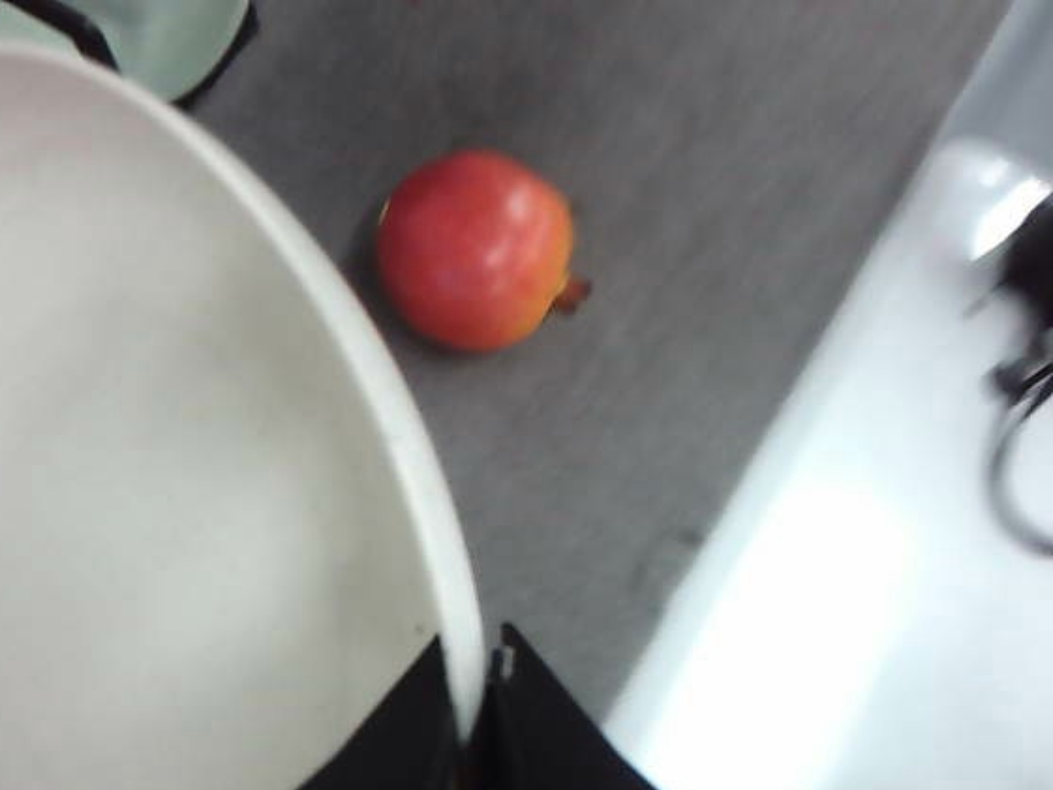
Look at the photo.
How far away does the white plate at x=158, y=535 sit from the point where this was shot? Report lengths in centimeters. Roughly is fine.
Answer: It's roughly 16 cm from the lens.
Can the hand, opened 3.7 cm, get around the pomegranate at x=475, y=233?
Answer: no
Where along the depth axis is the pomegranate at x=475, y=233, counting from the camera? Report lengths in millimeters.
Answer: The camera is 321 mm from the pomegranate at x=475, y=233.
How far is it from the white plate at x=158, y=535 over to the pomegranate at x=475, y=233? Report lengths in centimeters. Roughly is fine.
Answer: They're about 20 cm apart.
